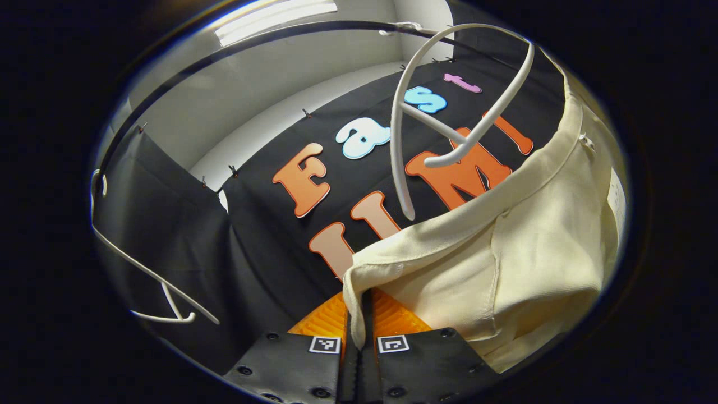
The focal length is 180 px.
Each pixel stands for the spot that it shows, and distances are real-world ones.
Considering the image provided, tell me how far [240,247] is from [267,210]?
248mm

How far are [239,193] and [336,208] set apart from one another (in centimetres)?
65.0

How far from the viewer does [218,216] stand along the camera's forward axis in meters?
0.717

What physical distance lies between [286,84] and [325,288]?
2205 mm

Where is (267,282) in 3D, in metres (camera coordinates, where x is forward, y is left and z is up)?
(0.615, 0.380, -0.368)

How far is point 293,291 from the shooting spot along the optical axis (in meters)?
0.631

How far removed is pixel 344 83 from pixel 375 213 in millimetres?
1830

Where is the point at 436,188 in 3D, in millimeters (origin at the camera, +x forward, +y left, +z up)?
(642, -301, 72)

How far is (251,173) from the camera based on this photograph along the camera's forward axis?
3.070 ft

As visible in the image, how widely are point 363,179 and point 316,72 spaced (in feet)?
6.190

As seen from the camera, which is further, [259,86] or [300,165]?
[259,86]

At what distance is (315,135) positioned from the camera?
0.885m

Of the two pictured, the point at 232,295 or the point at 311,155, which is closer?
the point at 232,295

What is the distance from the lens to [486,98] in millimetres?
674

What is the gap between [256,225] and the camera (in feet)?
2.577

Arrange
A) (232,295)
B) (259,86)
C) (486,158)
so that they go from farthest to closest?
(259,86), (486,158), (232,295)

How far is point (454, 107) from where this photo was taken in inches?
27.64

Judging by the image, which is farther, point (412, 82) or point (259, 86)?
point (259, 86)

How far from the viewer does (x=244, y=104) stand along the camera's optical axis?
1371 millimetres

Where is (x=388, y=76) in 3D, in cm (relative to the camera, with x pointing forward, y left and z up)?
(90.9, -20.3, 99.0)

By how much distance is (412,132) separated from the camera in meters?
0.736

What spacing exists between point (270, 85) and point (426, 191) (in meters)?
1.993

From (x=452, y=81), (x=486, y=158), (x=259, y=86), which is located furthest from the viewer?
(x=259, y=86)
